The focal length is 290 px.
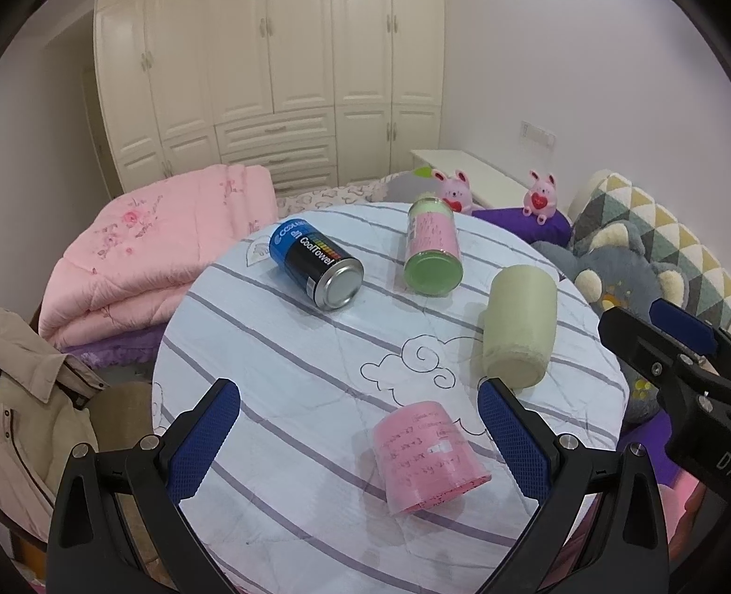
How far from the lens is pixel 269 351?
275mm

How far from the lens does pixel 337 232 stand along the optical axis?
0.428 m

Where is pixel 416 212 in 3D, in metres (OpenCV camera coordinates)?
(0.068, -0.111, 0.366)

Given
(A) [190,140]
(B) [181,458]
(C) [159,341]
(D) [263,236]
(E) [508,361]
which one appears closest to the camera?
(B) [181,458]

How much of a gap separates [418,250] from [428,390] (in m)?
0.145

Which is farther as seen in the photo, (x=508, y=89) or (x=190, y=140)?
(x=190, y=140)

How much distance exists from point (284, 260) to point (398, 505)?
0.269m

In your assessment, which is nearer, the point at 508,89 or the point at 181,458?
the point at 181,458

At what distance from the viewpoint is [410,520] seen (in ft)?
0.529

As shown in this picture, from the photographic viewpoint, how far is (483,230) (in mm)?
442

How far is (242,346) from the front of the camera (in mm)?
277

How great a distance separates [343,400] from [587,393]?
10.03 inches

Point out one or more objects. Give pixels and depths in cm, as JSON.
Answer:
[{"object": "round table", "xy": [288, 364], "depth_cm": 26.4}, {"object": "wardrobe", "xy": [269, 84], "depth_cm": 136.5}, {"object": "blue can", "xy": [316, 271], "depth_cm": 28.4}, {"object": "tipped pink cup", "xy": [426, 462], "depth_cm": 14.9}, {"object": "green-and-pink can", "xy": [431, 254], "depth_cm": 29.8}, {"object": "pink quilt", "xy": [153, 257], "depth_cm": 65.8}]

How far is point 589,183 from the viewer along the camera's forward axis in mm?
738

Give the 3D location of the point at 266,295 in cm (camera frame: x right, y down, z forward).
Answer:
(-11.9, -0.2, 33.1)

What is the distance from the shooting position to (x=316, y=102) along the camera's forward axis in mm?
1541

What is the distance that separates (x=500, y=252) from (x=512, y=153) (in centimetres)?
126.8

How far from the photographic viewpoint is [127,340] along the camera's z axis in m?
0.708
